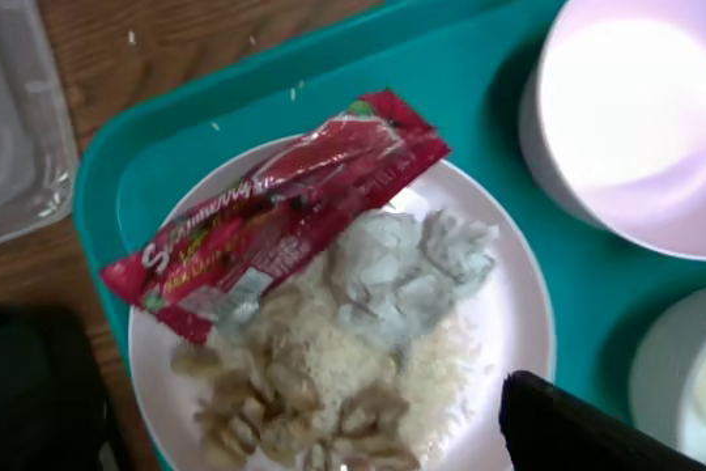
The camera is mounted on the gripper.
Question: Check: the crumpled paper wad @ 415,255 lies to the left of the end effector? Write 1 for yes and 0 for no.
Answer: 0

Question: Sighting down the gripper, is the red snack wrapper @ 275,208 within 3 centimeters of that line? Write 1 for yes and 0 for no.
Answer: 1

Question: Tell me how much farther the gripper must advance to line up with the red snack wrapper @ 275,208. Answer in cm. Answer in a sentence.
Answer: Counting only the direction the gripper points, the red snack wrapper @ 275,208 is ahead of the jaw tips by 8.0 centimeters.

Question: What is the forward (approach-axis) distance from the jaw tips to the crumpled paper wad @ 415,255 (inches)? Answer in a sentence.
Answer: In the pointing direction, the distance still to close between the jaws and the crumpled paper wad @ 415,255 is 3.1 inches.

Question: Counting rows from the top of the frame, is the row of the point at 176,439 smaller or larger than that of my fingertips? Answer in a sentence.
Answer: The row number is larger for the point at 176,439.

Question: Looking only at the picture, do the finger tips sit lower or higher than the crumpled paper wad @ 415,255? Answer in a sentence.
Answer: In the picture, the finger tips appear lower than the crumpled paper wad @ 415,255.

